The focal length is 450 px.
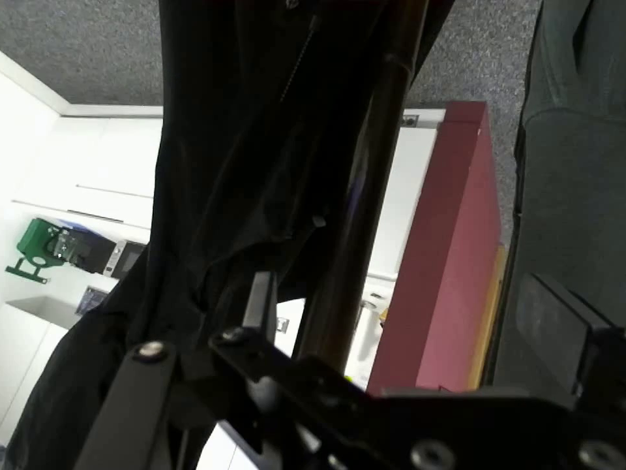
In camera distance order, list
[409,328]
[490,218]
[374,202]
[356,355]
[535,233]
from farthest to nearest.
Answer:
[490,218]
[356,355]
[409,328]
[374,202]
[535,233]

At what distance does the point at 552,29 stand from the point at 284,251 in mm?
231

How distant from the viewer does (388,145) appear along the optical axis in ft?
1.150

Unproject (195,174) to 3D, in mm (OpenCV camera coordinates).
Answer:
(-91, -47, 347)

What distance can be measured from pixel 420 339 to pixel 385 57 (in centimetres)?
141.9

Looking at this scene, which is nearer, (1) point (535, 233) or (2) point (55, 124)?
(1) point (535, 233)

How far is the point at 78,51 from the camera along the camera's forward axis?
2823 mm

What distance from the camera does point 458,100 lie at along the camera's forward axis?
6.514ft

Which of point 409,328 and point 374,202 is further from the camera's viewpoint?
point 409,328

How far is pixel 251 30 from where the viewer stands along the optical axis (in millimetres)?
363

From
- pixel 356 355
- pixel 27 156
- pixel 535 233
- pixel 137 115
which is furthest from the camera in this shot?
pixel 27 156

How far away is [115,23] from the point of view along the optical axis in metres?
2.417

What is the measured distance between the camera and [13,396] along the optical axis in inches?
128.91

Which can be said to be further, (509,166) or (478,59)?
(509,166)

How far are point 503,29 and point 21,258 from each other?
3880 mm

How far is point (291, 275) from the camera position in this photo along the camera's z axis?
36.8cm

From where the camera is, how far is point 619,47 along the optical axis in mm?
248

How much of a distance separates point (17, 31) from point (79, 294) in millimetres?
1964

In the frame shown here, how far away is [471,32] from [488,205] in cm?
100.3

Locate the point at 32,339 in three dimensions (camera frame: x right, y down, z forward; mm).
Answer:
(-2144, 802, 3409)

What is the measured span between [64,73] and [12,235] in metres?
1.431

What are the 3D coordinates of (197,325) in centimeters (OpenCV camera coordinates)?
(-8.3, 6.5, 32.3)

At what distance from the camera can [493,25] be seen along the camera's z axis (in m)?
1.563
